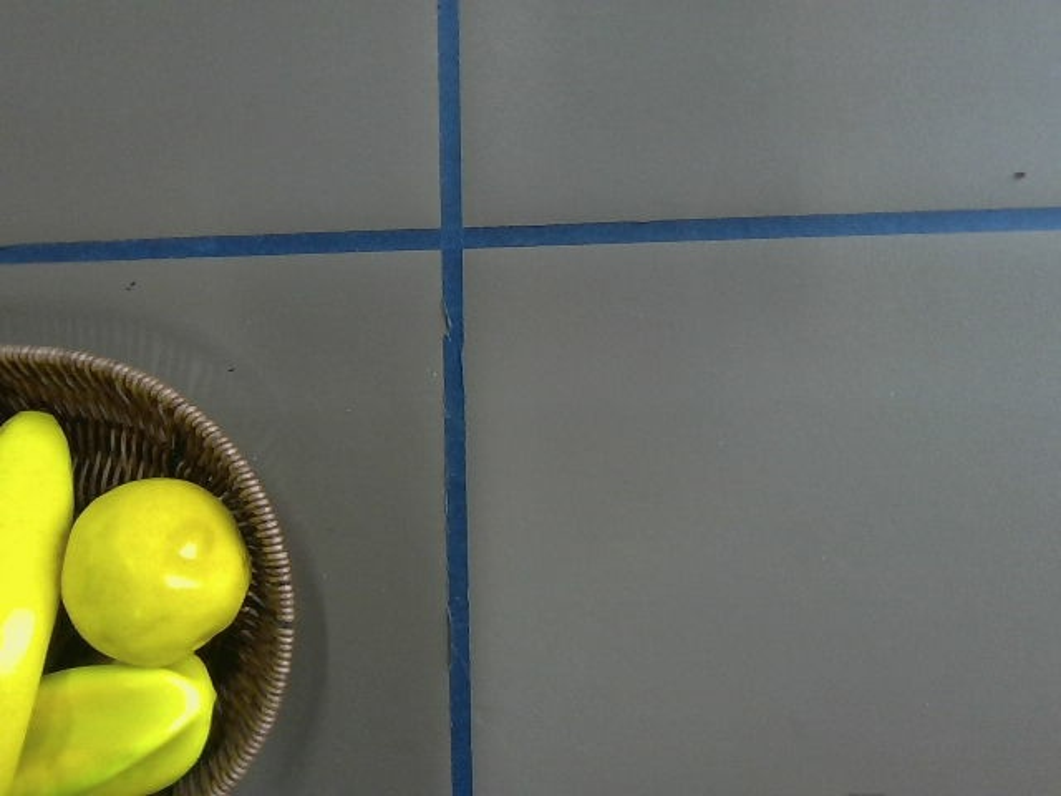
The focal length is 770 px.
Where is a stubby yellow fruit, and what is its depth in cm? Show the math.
Position in the image: (156, 564)
Opposite edges: (112, 489), (193, 651)
Size in pixels = √((193 − 112)² + (651 − 489)²) = 181 px
Actual size ≈ 7.5 cm
Depth = focal length × actual size / size in pixels = 770 × 7.5 / 181 = 31.9 cm
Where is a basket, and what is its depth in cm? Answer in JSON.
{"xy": [130, 430], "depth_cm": 36.5}
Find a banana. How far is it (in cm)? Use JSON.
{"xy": [35, 451], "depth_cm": 33.3}
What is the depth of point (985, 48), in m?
0.345
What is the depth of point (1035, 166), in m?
0.344
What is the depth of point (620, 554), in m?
0.364
